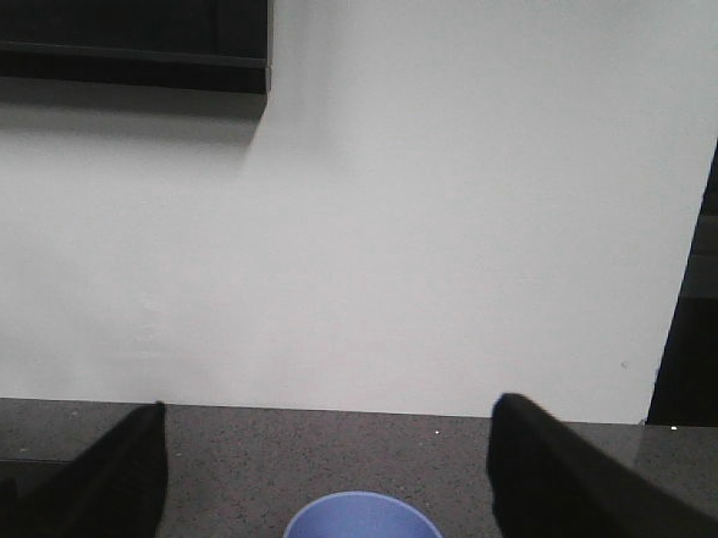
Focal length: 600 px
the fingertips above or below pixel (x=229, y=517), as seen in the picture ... Above.
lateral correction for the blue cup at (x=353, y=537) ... Right.
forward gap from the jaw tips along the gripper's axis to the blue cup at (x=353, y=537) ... 16.3 centimeters.
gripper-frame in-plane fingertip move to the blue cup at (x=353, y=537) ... 1.4 centimeters to the right, then 18.0 centimeters down.
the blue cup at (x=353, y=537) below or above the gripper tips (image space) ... Below.
